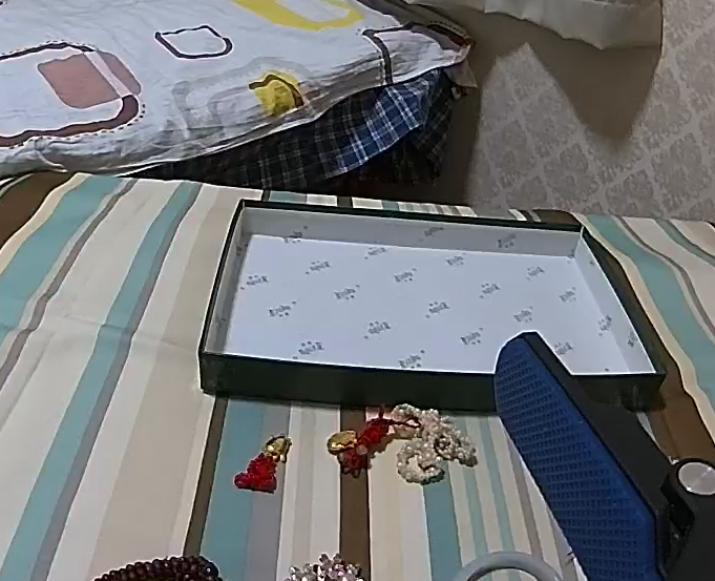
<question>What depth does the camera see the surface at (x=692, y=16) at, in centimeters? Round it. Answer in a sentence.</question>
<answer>The depth of the surface at (x=692, y=16) is 89 cm.</answer>
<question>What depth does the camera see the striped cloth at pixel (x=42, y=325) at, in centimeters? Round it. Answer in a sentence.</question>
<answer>The depth of the striped cloth at pixel (x=42, y=325) is 44 cm.</answer>
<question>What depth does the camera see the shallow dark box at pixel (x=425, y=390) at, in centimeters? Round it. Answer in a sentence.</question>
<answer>The depth of the shallow dark box at pixel (x=425, y=390) is 42 cm.</answer>
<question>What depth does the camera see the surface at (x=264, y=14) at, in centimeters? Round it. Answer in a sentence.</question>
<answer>The depth of the surface at (x=264, y=14) is 108 cm.</answer>
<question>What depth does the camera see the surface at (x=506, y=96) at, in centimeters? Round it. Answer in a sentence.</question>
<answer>The depth of the surface at (x=506, y=96) is 118 cm.</answer>
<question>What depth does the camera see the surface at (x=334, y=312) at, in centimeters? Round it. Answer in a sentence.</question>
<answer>The depth of the surface at (x=334, y=312) is 51 cm.</answer>
